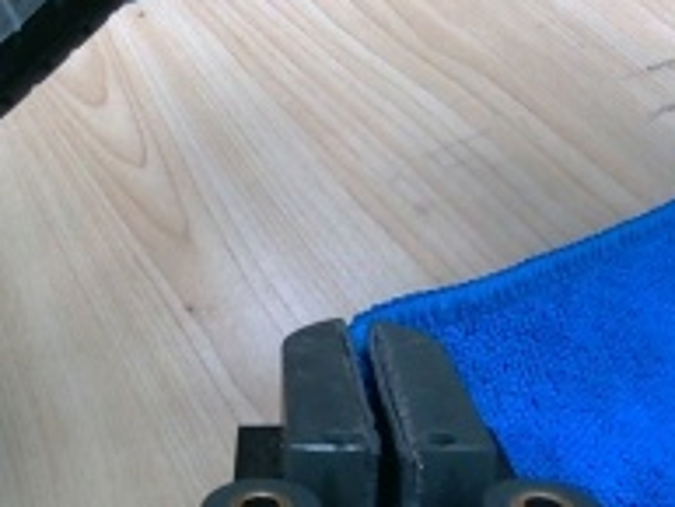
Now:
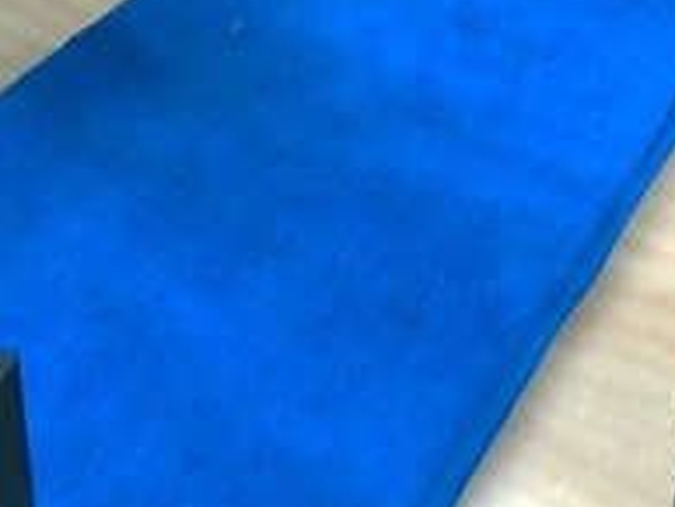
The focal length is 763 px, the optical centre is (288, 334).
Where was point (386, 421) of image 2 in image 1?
out of view
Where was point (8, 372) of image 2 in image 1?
on the gripper
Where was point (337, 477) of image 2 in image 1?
out of view
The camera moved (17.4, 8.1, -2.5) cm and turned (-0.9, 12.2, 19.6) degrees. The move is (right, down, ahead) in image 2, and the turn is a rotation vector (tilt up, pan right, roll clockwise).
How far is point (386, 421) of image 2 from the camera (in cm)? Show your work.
Same point in image 1: out of view, so can't triangulate
Estimated depth ≈ 14.9 cm
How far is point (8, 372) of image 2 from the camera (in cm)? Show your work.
Same point in image 1: it moves with the camera, so can't triangulate
Estimated depth ≈ 8.7 cm
